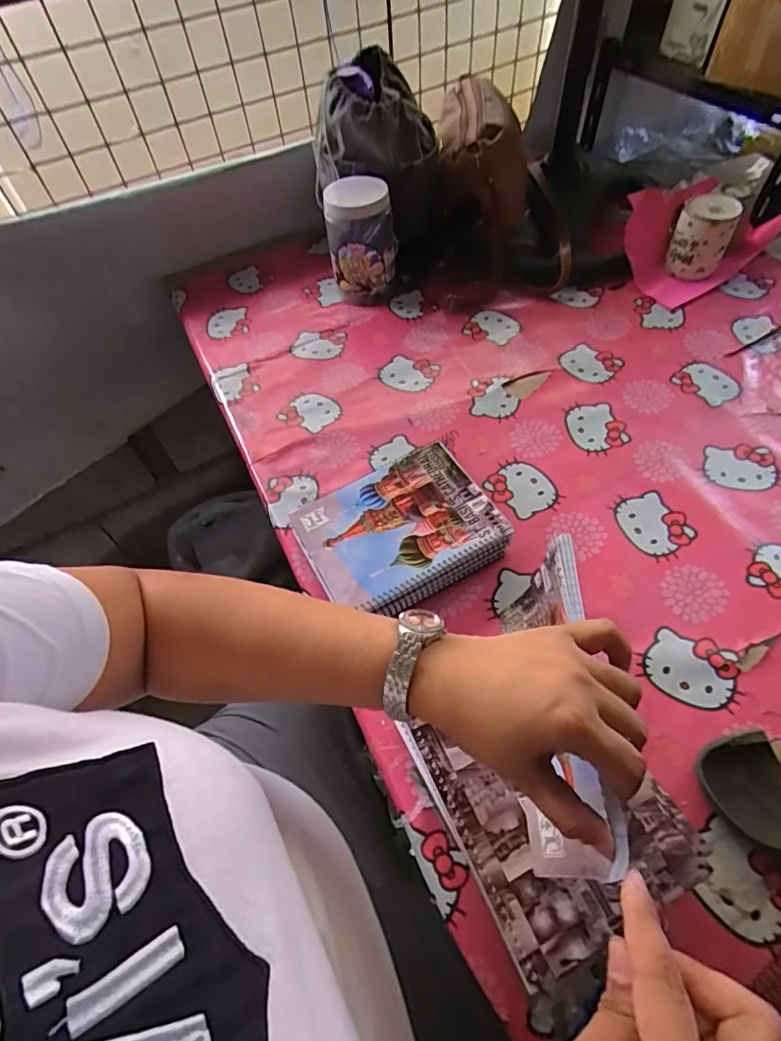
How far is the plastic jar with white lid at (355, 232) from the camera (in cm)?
83.5
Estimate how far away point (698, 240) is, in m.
0.771
